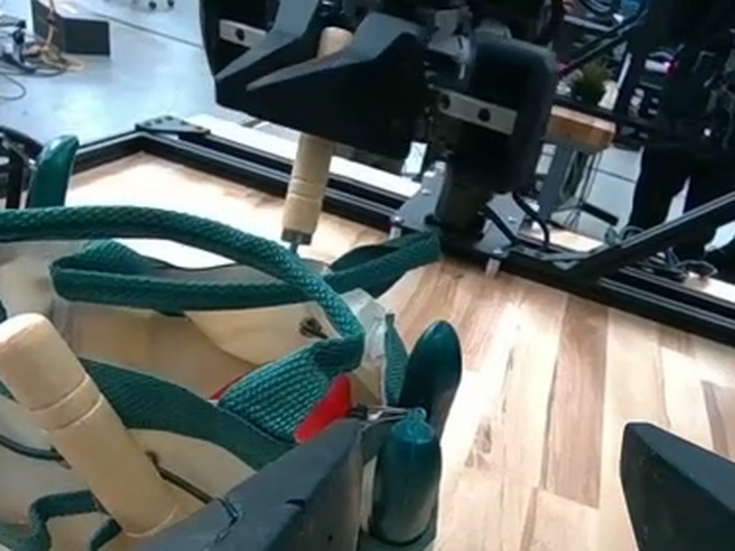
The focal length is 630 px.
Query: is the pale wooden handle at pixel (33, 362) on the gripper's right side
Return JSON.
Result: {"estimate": false}
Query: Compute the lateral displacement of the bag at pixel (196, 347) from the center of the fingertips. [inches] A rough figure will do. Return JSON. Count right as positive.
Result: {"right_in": -3}
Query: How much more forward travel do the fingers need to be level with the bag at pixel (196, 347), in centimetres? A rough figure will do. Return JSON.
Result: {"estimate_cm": 5}
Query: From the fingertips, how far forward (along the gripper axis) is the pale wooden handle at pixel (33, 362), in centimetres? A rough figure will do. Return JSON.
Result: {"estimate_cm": 2}
